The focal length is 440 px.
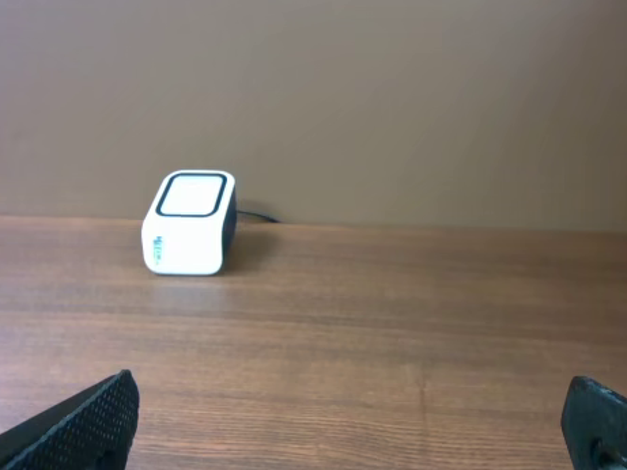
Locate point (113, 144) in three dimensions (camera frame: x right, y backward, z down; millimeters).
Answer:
(-274, -631, -125)

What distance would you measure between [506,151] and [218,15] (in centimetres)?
41.2

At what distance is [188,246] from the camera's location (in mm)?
499

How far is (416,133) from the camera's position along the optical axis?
0.585 m

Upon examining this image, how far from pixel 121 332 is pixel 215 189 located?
0.199 meters

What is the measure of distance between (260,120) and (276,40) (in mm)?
103

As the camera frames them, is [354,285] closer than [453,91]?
Yes

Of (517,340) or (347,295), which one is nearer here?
(517,340)

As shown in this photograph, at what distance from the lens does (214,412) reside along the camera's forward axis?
13.09 inches

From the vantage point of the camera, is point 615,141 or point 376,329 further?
point 615,141

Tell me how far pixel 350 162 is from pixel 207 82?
0.700 feet

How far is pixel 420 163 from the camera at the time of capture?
601mm

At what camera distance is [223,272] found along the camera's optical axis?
0.524 meters

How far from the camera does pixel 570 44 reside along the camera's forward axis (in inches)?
20.52

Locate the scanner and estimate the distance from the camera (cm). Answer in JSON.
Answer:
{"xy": [189, 224], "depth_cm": 49.9}

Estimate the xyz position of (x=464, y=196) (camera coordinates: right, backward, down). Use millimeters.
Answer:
(216, -614, -55)

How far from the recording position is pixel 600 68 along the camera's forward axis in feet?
1.733

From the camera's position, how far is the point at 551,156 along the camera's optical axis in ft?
1.901
